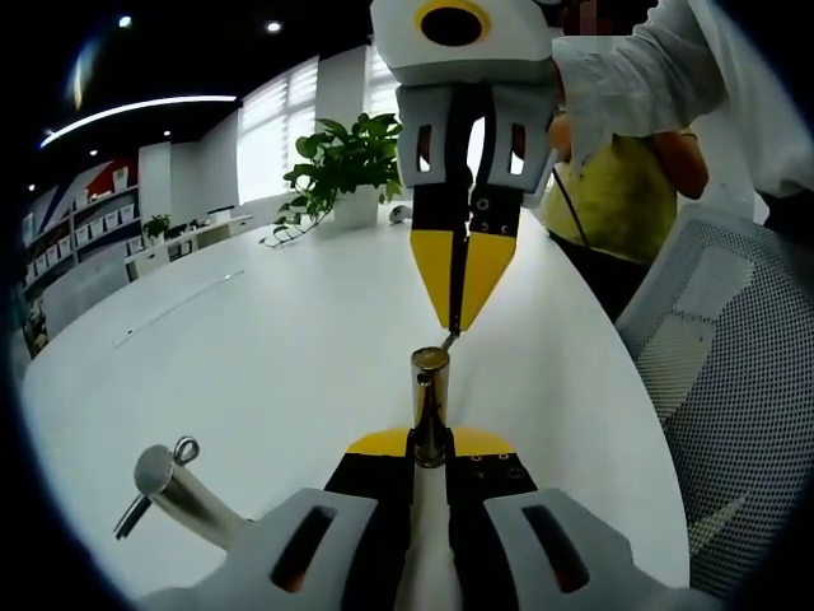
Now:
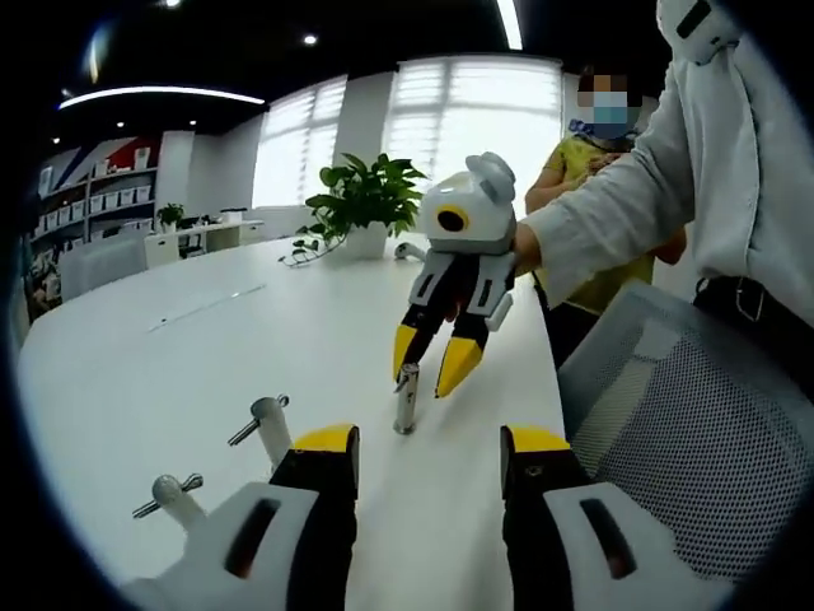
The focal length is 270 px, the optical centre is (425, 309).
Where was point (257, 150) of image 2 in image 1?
[236, 148]
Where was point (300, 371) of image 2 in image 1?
[271, 367]
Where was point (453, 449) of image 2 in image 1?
hidden
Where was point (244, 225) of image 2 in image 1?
[234, 222]
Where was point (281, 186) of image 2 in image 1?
[266, 177]
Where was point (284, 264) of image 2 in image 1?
[265, 245]
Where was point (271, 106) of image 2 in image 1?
[244, 101]
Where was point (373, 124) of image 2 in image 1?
[351, 99]
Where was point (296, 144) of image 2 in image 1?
[275, 133]
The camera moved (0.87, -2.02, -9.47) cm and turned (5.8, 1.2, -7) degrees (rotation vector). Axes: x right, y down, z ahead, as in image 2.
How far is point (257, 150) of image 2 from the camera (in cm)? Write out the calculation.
Match in image 1: (236, 148)
Lens distortion: too large to triangulate
Depth ≈ 296.4 cm
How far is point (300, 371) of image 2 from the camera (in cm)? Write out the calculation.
Match in image 1: (271, 367)
Lens distortion: too large to triangulate
Depth ≈ 26.7 cm
